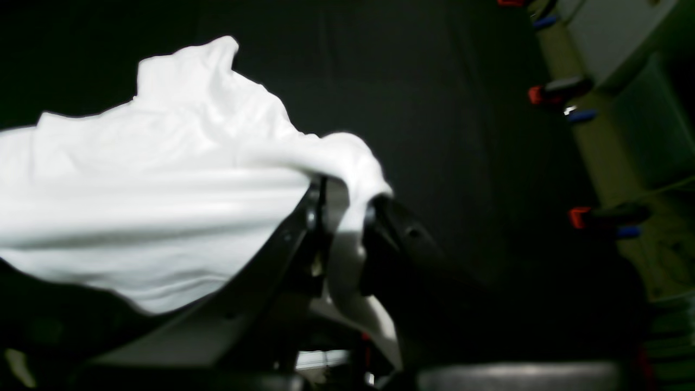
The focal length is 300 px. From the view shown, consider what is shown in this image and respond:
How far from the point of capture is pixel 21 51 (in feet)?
1.314

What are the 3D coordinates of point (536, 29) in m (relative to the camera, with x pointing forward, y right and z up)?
(0.628, 0.399, 0.355)

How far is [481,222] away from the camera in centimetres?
43.2

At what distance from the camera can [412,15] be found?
0.573m

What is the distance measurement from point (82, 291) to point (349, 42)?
50.9 cm

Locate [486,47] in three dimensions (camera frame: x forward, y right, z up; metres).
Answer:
(0.576, 0.267, 0.288)

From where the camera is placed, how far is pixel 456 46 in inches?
22.08

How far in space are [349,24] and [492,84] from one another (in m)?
0.282

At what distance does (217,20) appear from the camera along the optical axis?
0.480m

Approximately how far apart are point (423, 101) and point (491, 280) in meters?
0.296

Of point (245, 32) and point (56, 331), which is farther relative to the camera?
point (245, 32)

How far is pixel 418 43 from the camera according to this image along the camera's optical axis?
547 mm

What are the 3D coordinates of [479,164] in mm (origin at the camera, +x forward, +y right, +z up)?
(471, 207, 50)

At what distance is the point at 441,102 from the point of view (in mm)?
504

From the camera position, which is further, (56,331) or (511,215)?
(511,215)

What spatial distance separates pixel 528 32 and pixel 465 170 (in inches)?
15.41

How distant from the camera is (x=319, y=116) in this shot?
1.477 ft

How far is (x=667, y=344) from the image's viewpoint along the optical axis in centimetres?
41.4

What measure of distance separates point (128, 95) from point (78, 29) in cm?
14.6

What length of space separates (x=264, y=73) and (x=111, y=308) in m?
0.364
